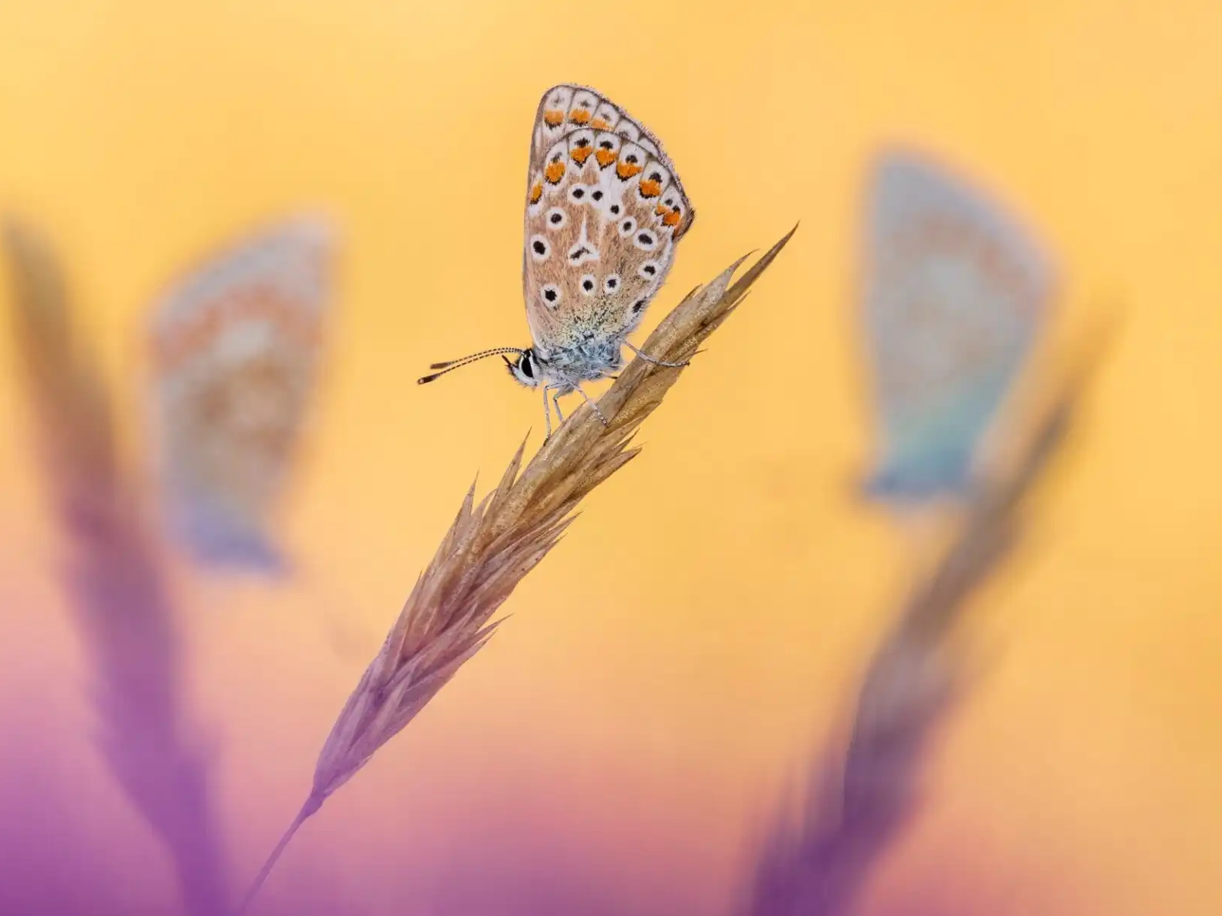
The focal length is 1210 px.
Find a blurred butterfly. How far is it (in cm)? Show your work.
Pixel: (941, 321)
Endpoints: (935, 498), (947, 172)
Size in pixels = sqrt((947 - 935)**2 + (498 - 172)**2) = 326 px
Physical size ~ 1.8 cm
Distance from the camera = focal length * physical size / size in pixels = 1210 * 1.8 / 326 = 6.7 cm
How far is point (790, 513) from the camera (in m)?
0.07
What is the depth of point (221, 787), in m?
0.06
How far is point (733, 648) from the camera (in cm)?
6.6
